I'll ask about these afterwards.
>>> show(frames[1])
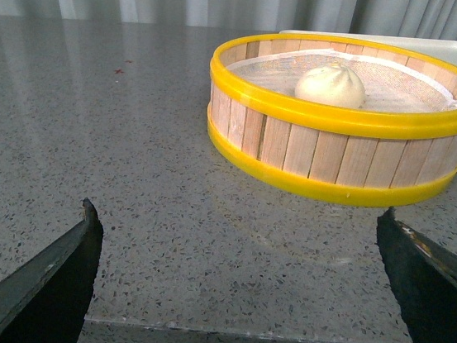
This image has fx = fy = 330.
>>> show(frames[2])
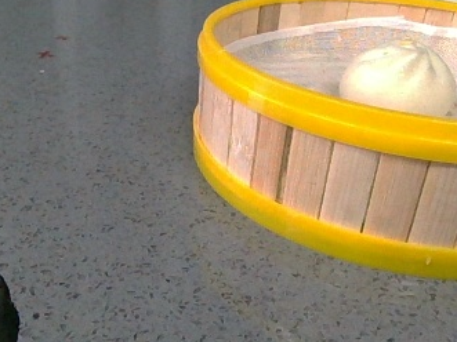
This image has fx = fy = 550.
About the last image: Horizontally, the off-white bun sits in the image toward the right.
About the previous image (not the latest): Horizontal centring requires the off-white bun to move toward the left.
